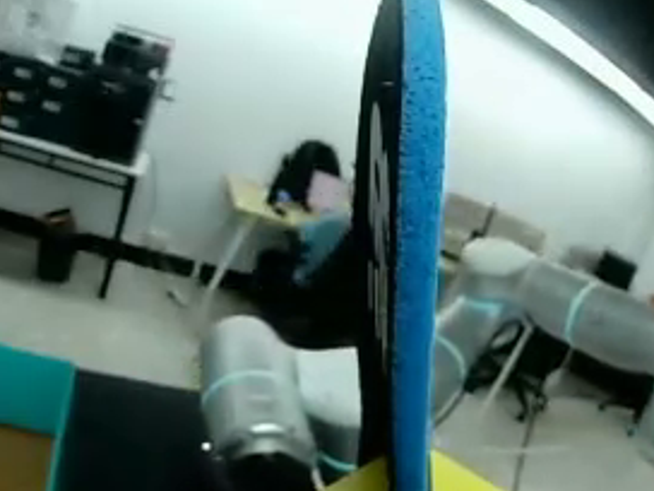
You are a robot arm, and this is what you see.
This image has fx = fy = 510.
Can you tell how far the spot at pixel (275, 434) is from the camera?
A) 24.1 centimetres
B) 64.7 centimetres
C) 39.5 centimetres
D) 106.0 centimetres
C) 39.5 centimetres
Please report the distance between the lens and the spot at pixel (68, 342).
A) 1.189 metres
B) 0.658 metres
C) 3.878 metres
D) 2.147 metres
D) 2.147 metres
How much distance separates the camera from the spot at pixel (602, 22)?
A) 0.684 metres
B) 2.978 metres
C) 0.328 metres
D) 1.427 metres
B) 2.978 metres
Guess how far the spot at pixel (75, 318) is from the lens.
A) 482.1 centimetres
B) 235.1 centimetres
B) 235.1 centimetres
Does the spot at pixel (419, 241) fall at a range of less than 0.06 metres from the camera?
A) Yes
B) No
B) No
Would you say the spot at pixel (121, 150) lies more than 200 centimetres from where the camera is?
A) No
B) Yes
B) Yes
